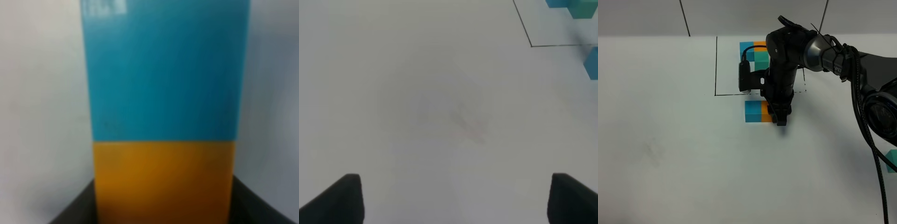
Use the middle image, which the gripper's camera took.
Would the gripper still be short of the blue block @ 592,63 after advancing 52 centimetres in the direction it points? Reply YES or NO. NO
how far left or right do the fingers have to go to be in line with the blue block @ 592,63
Measure in cm. No need to be exact. 24 to the right
